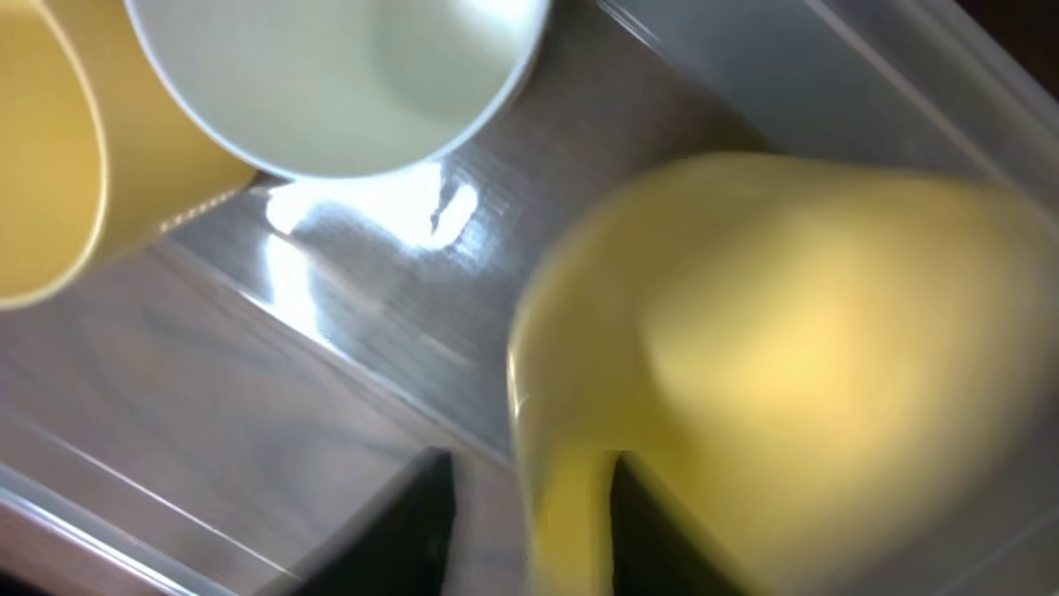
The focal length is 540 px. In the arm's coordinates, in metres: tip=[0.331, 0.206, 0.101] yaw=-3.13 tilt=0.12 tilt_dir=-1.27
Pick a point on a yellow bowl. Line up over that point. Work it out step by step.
Yellow bowl: at (116, 171)
Spot straight below the gripper: (536, 298)
Offset right in the image ≈ -0.080 m
Offset up in the image ≈ 0.053 m
Image right, in the arm's axes = (cos(yaw), sin(yaw)) = (cos(-3.13), sin(-3.13)) = (-1.000, -0.012)
Image up, in the arm's axes = (-sin(yaw), cos(yaw)) = (0.012, -1.000)
Move = offset right × image right + offset up × image up = -0.080 × (-1.000, -0.012) + 0.053 × (0.012, -1.000) = (0.081, -0.052) m
New position = tip + move = (0.331, 0.206) + (0.081, -0.052) = (0.412, 0.154) m
Distance to move = √(0.081² + (-0.052)²) = 0.096 m
Lined up already (within 0.02 m)? 0.096 ≥ 0.02, so no
